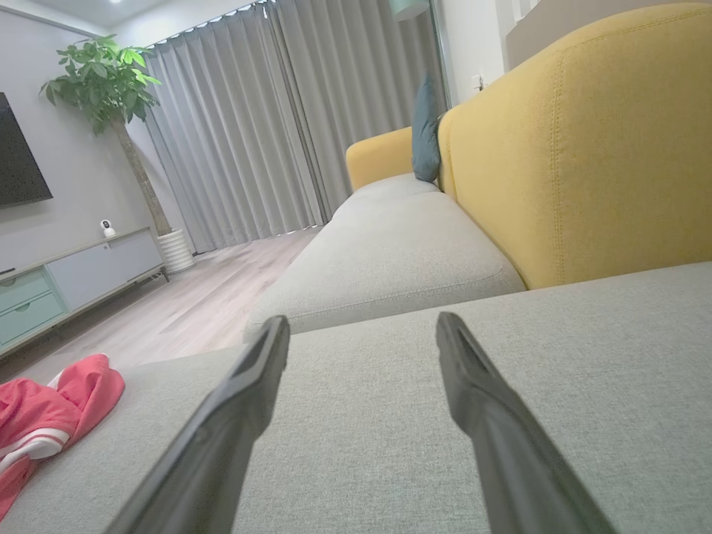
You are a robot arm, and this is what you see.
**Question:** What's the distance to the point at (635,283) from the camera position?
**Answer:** 41 centimetres.

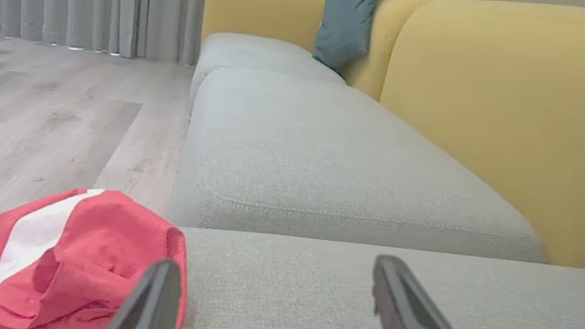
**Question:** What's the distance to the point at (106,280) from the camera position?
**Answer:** 28 centimetres.

